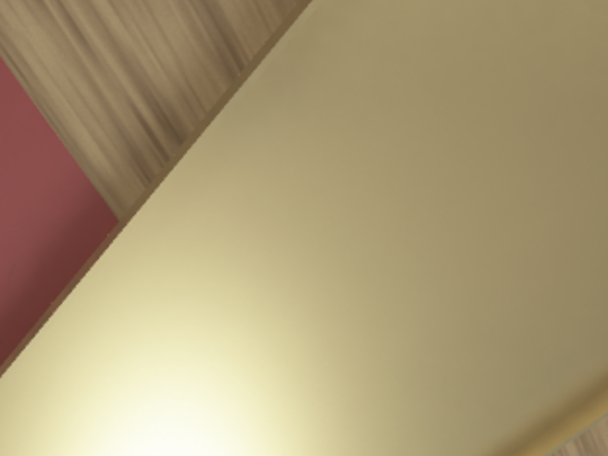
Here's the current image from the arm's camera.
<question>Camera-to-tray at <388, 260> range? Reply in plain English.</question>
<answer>Estimated at 23.7 centimetres.</answer>
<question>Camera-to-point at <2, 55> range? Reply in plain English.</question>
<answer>Estimated at 18.4 centimetres.</answer>
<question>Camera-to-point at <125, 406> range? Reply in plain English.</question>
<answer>Estimated at 25.6 centimetres.</answer>
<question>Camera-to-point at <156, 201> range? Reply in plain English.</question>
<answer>Estimated at 21.2 centimetres.</answer>
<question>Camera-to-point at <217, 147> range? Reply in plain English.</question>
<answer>Estimated at 20.6 centimetres.</answer>
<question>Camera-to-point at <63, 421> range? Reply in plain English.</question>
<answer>Estimated at 25.6 centimetres.</answer>
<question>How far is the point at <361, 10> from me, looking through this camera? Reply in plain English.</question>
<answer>I'd say 19.2 centimetres.</answer>
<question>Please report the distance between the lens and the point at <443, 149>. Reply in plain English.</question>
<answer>Roughly 21.8 centimetres.</answer>
